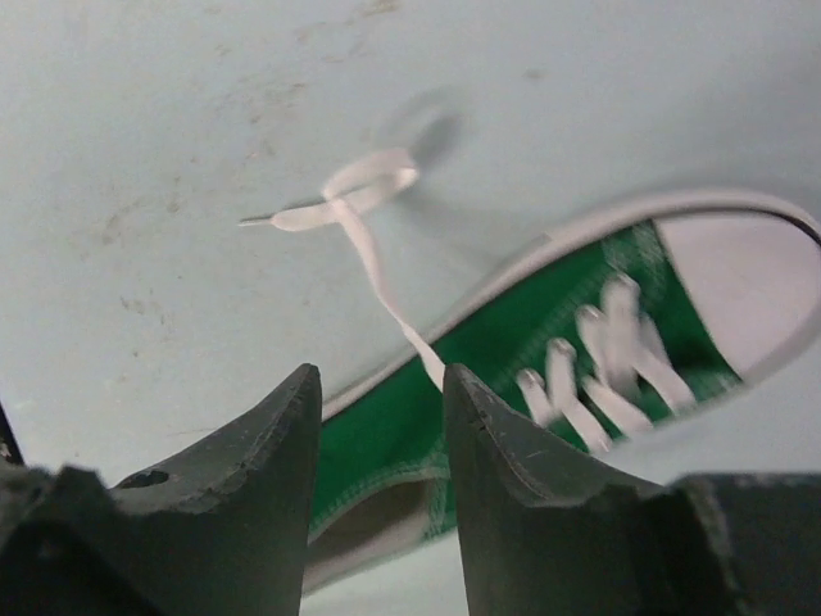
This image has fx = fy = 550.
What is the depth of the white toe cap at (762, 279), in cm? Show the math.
Physical size: about 6.2 cm
Edge pixels: (727, 211), (800, 350)
Apparent size = sqrt((800 - 727)^2 + (350 - 211)^2) = 157 px
Distance = focal length * physical size / apparent size = 550 * 6.2 / 157 = 21.7 cm
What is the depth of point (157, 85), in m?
0.26
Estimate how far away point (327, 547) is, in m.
0.23
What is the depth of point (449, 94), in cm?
24.4
